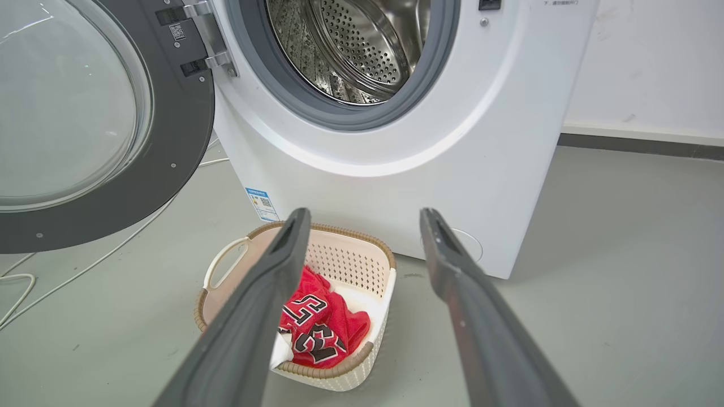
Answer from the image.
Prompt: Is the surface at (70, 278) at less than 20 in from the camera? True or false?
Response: false

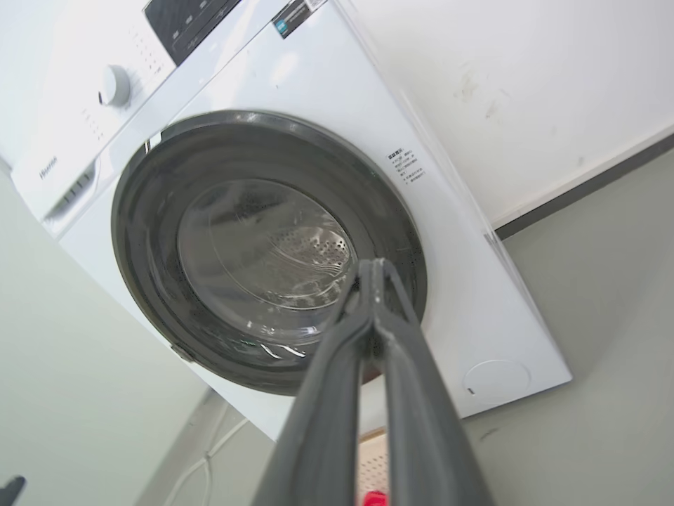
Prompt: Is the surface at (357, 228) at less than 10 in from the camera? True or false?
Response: false

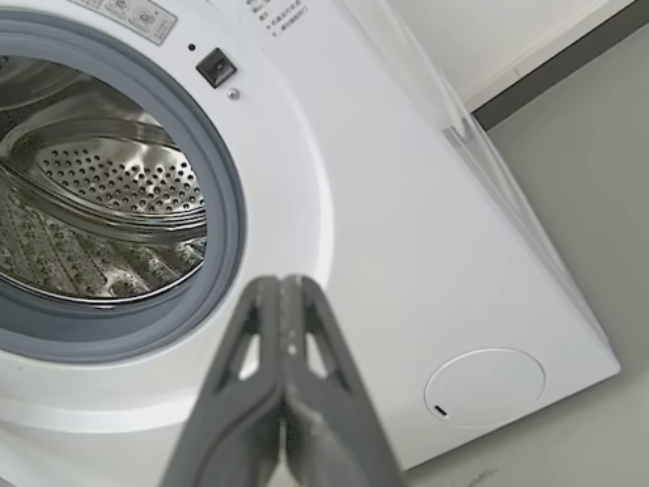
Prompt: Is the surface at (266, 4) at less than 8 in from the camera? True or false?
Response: false

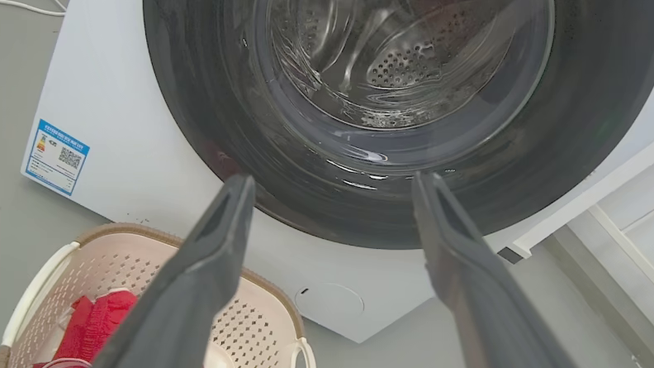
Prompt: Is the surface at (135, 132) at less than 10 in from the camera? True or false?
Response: false

